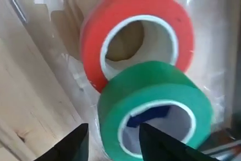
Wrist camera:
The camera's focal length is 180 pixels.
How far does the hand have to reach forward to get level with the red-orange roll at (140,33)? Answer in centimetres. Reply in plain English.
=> Projected onto the approach axis, the distance from the fingertips to the red-orange roll at (140,33) comes to 5 centimetres.
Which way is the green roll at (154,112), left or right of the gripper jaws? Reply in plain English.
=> Aligning the TCP with the green roll at (154,112) requires a shift to the right.
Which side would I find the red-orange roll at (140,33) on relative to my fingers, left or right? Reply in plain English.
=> To center on the red-orange roll at (140,33), the arm must translate right.
